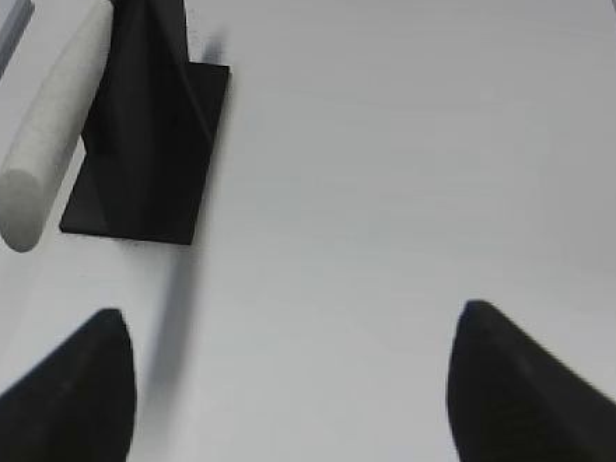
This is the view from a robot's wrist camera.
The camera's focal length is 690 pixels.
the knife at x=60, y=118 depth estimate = 11 inches
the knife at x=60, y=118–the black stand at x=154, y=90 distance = 5 inches
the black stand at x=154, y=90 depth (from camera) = 16 inches
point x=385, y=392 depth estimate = 15 inches
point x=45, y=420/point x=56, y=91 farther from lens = point x=56, y=91
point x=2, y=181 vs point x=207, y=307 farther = point x=207, y=307
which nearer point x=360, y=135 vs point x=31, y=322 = point x=31, y=322
